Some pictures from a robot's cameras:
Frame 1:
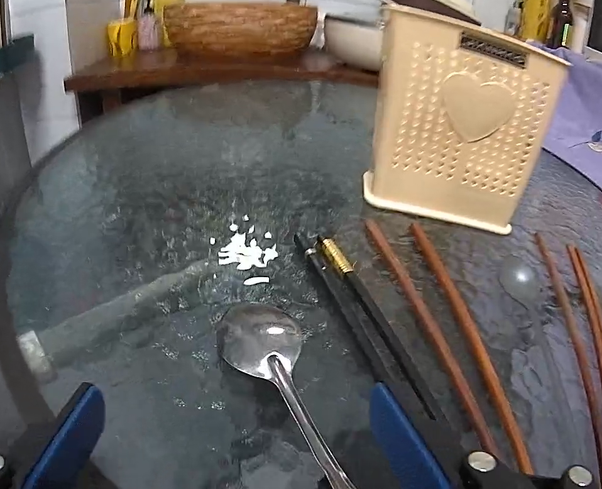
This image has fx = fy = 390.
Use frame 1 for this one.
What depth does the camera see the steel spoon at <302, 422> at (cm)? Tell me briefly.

Estimated at 14.6 cm.

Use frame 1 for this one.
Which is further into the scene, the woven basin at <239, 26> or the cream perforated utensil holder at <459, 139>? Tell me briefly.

The woven basin is more distant.

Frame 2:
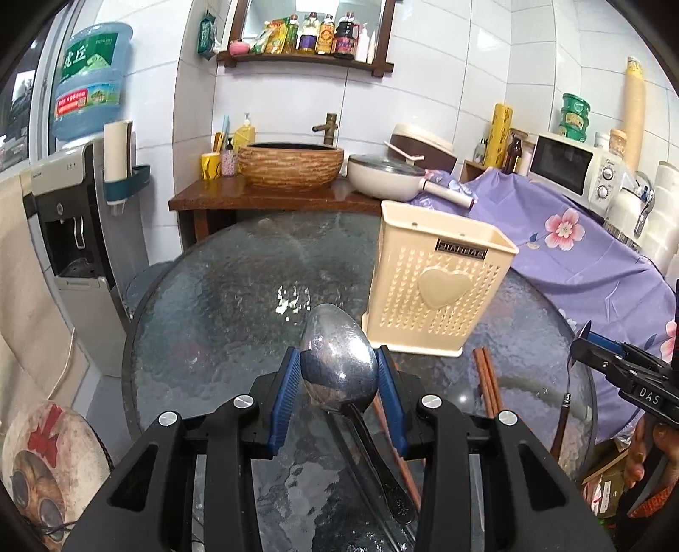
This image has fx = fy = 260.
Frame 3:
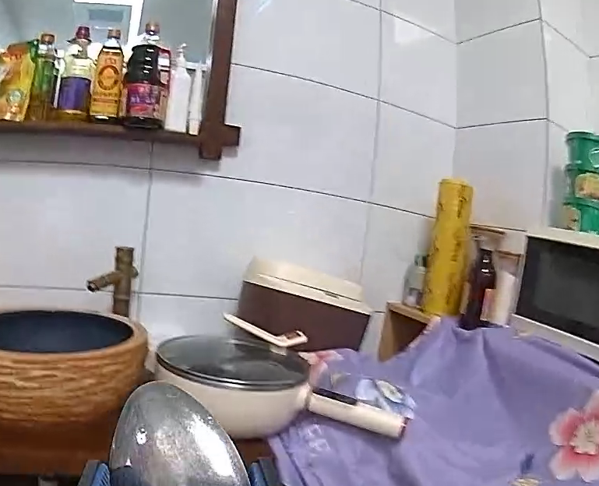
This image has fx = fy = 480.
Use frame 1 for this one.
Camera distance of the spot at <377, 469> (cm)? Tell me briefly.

I'd say 13.7 cm.

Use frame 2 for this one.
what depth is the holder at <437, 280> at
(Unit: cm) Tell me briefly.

It's 24.2 cm away.

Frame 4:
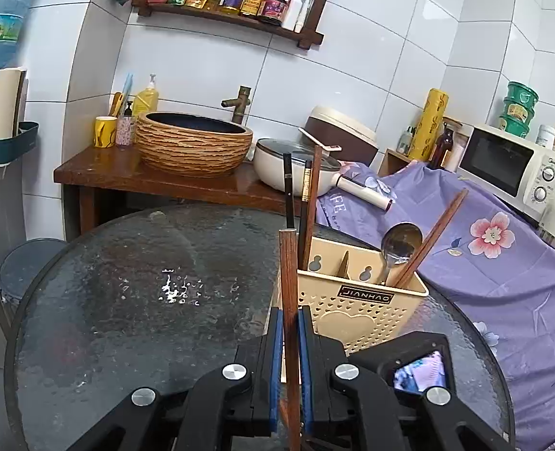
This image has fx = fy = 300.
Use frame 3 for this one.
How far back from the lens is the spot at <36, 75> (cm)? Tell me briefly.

Approximately 90.0 cm.

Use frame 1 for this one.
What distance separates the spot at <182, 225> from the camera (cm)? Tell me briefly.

About 26.1 cm.

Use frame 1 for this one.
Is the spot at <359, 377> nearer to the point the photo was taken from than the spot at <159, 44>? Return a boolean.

true

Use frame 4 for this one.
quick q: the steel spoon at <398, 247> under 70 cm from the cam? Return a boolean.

true

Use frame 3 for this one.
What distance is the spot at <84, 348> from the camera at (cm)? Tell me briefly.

Its depth is about 91.3 cm.

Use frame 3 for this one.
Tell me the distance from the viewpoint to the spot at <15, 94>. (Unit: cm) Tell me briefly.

The camera is 87.6 cm from the spot at <15, 94>.

